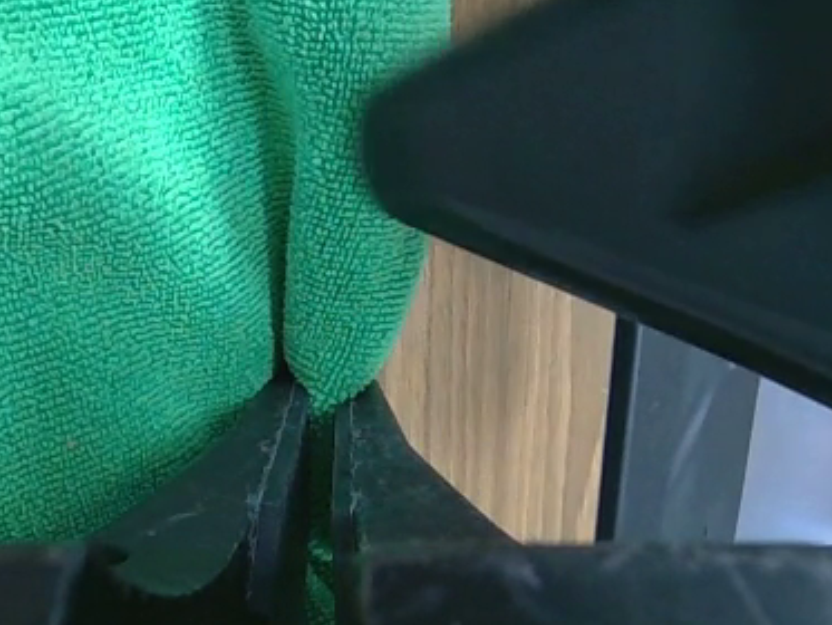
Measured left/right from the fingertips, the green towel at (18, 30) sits 3.5 centimetres left.
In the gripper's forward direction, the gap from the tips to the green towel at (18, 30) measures 0.8 centimetres.
